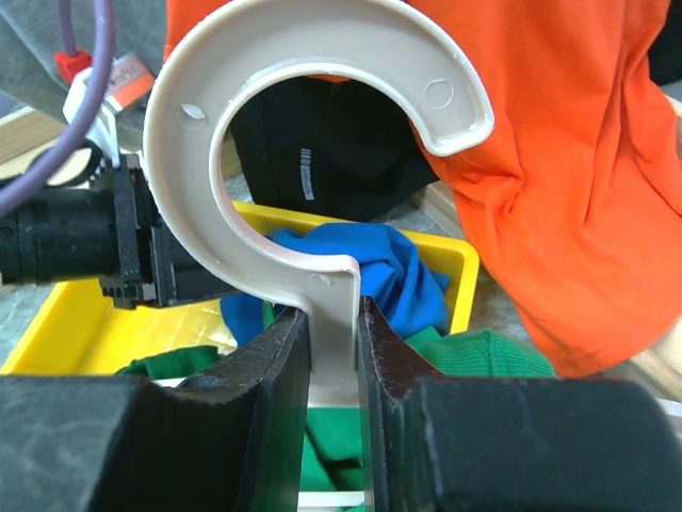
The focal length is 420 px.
<question>Give the depth of the spot at pixel [558, 274] relative to the camera. [millimetres]</question>
<answer>approx. 325 mm</answer>
<question>The spot at pixel [27, 232] from the spot at pixel [297, 227], distance, in millimetres?</question>
<answer>approx. 209 mm</answer>
<question>Tell me how far into the scene the spot at pixel [552, 116] sits, measured from the camera. [millimetres]</question>
<answer>approx. 374 mm</answer>
<question>Figure out the depth difference between the spot at pixel [450, 211] and the closer spot at pixel [363, 95]
[millimetres]</question>
<answer>approx. 58 mm</answer>
<question>300 mm — is the spot at pixel [27, 232] closer than that to the camera? Return a boolean.</question>
<answer>true</answer>
<question>what is distance of the spot at pixel [662, 348] to the camera
[millimetres]</question>
<answer>approx. 331 mm</answer>
<question>Depth to the spot at pixel [297, 227], please. [millimetres]</question>
<answer>approx. 388 mm</answer>
<question>Roughly how far is the spot at pixel [558, 274] from the spot at pixel [450, 211] in the actual scene, in millimetres?</question>
<answer>approx. 109 mm</answer>
